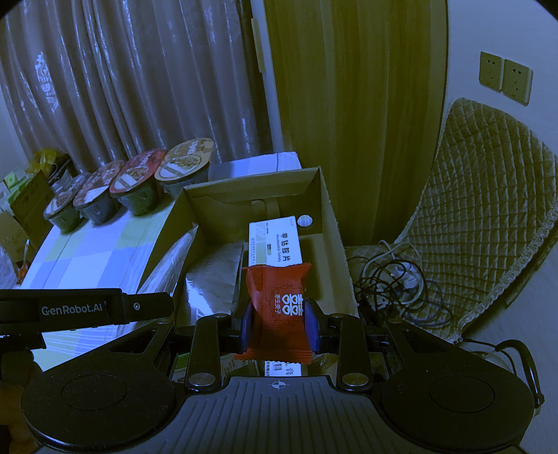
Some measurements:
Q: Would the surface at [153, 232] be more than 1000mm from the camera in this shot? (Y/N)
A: N
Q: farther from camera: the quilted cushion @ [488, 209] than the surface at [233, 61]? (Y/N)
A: N
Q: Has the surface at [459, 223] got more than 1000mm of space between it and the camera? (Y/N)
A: N
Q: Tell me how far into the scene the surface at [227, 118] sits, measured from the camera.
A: 1387mm
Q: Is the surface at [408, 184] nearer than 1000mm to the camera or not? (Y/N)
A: Y
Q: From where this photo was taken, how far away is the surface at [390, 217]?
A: 896mm
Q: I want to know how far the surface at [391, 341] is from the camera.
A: 77mm
